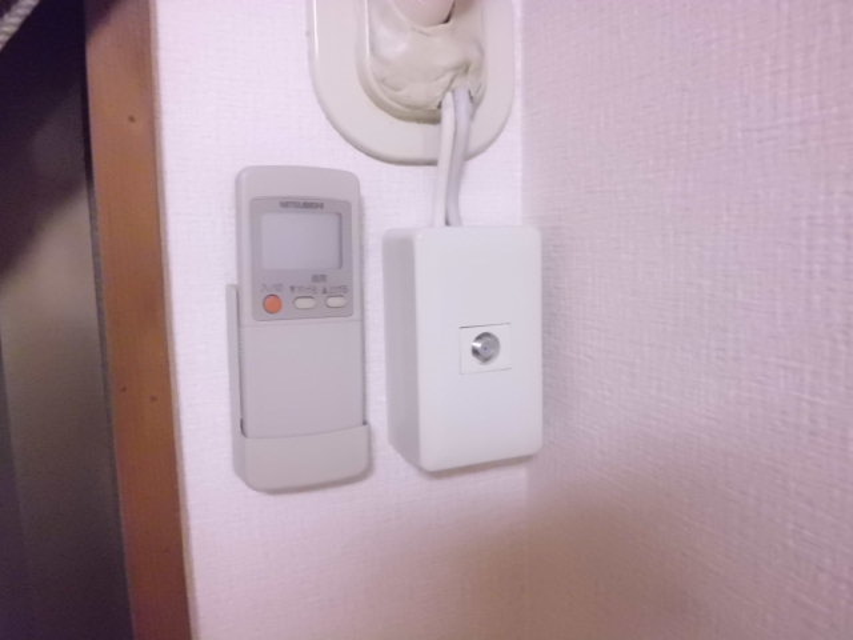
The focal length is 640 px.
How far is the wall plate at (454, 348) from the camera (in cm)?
34.5
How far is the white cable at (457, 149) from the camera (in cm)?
34.2
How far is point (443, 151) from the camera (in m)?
0.34
